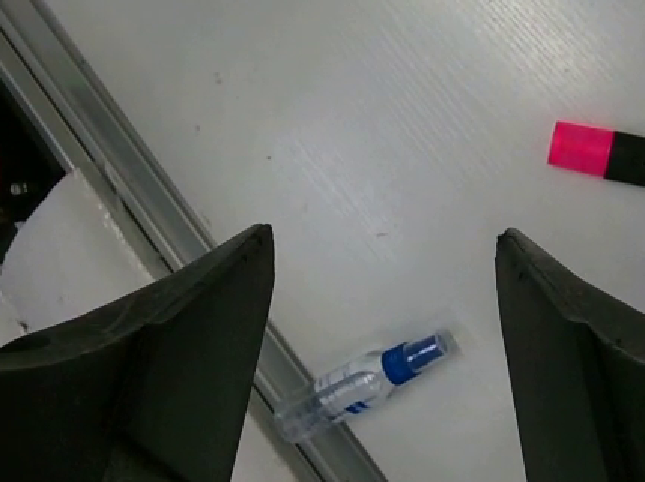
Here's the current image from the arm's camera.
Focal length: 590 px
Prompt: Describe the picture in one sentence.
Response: Two dark gripper fingers frame a pale surface with a clear blue-topped bottle lying across a metal rail and a pink-and-black object at the right edge.

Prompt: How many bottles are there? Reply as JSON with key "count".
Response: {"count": 1}

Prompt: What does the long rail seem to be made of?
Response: Grey metal, probably aluminium

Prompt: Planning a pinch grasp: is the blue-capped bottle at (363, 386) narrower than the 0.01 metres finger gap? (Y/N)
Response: N

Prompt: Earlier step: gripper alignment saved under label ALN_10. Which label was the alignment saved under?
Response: ALN_10

